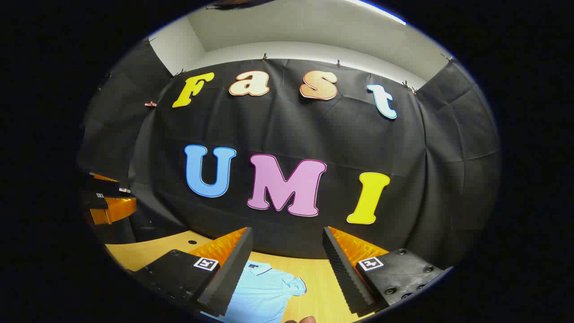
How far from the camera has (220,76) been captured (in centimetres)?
67.9

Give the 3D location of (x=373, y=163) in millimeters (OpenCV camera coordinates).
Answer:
(415, -7, 605)

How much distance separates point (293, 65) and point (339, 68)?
0.287 metres

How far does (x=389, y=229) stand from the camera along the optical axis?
57.5 centimetres

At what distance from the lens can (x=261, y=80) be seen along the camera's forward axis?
676 mm

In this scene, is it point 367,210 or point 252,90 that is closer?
point 367,210

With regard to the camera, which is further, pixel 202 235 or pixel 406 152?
pixel 202 235

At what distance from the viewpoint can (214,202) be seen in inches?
26.13

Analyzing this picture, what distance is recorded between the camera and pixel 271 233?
2.110 feet

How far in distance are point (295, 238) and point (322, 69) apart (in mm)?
1079

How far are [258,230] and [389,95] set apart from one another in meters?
1.168

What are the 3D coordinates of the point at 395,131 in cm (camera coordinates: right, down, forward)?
(58.6, -20.7, 60.0)

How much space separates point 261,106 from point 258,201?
53.0 centimetres

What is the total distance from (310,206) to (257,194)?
25.2 centimetres

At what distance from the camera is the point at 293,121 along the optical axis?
0.644 meters

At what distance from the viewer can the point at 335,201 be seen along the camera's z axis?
0.619 m

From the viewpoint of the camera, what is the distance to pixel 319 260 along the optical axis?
0.614m

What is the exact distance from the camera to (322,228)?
0.621 meters

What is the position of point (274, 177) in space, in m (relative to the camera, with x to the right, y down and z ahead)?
(-0.059, 0.062, 0.646)

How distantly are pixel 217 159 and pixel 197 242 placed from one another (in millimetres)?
575
